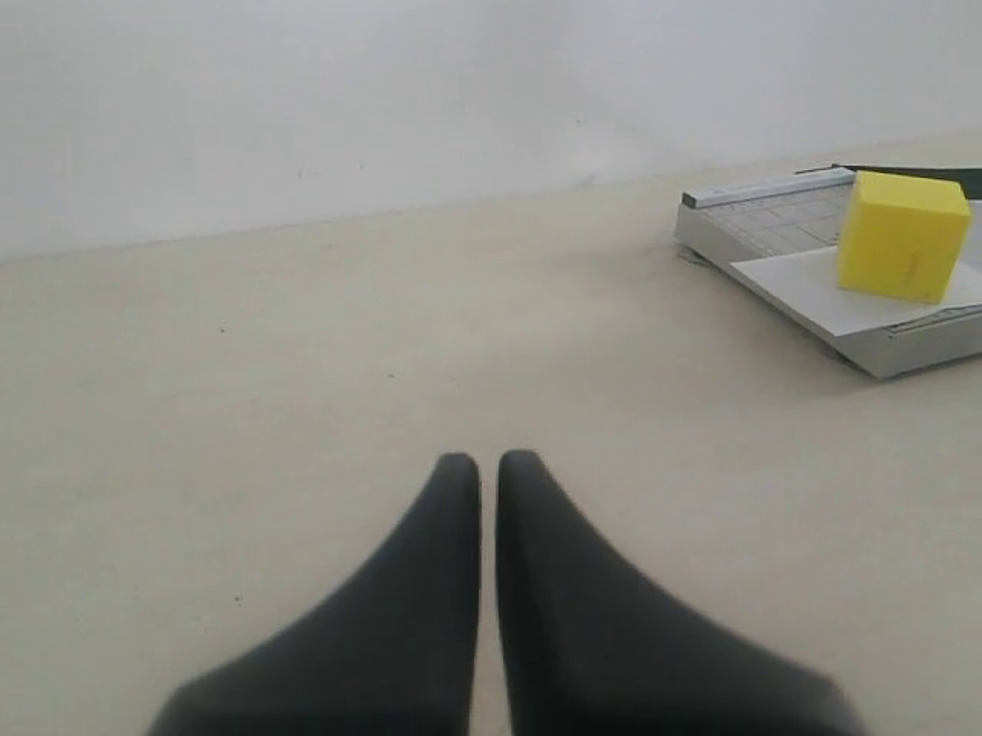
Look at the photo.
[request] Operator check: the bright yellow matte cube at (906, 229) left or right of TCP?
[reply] Right
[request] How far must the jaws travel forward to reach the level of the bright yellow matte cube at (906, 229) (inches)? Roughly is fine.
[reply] About 13 inches
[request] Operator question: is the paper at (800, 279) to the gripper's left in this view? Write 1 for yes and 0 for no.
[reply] 0
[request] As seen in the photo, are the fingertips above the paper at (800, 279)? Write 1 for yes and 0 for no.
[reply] 0
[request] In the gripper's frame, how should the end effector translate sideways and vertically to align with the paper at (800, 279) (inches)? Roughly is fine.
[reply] 9 inches to the right; 3 inches down
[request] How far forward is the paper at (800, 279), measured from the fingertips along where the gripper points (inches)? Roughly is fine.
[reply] About 15 inches
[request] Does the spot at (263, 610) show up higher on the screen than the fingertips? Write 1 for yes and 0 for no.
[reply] 0
